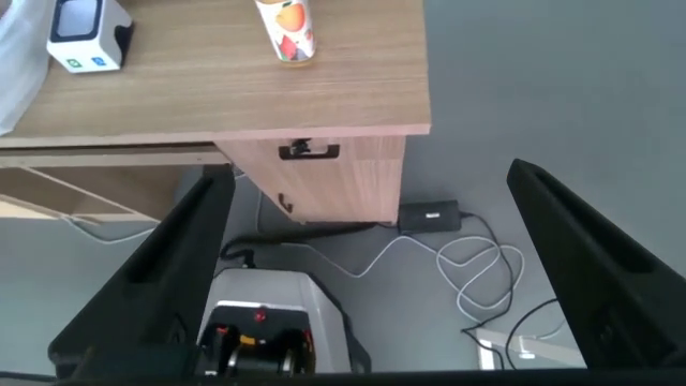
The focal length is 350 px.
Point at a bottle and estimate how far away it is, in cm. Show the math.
Pixel: (286, 17)
Endpoints: (268, 34), (311, 26)
Size in the image = √((311 − 268)² + (34 − 26)²) = 44 px
True size ≈ 6.2 cm
Distance from the camera = focal length × true size ÷ size in the image = 350 × 6.2 ÷ 44 = 49.3 cm
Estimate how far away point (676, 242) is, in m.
1.11
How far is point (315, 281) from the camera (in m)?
0.95
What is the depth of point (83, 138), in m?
0.56
